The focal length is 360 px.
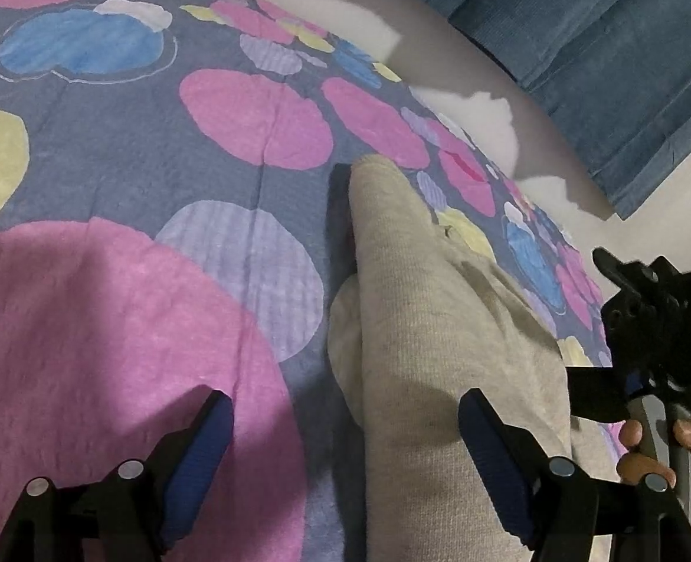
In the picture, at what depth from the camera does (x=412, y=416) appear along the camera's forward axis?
0.123 meters

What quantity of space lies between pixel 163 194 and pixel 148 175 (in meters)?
0.014

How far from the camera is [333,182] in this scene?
9.86 inches

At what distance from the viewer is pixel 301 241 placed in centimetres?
19.3

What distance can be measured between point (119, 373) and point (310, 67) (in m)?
0.389

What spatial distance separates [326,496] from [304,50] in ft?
1.535

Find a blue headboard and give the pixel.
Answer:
[610,25]

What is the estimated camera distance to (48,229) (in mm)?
104

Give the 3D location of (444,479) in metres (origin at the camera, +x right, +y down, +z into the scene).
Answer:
(0.033, 0.066, 0.106)

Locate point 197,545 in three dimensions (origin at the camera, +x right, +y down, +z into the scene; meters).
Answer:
(-0.044, 0.077, 0.079)

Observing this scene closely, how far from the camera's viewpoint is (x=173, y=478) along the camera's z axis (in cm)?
6.6

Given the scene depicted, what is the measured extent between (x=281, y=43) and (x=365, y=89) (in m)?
0.129

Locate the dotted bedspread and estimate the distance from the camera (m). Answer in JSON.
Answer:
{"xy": [108, 172], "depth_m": 0.138}

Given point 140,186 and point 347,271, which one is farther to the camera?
point 347,271

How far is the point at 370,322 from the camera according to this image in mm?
158

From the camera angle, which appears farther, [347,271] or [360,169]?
[360,169]

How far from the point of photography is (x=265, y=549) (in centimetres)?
8.9

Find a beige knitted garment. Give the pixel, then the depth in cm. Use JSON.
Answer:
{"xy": [427, 355], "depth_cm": 13.8}

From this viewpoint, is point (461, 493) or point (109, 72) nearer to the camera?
point (461, 493)

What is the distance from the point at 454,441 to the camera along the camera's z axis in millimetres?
114
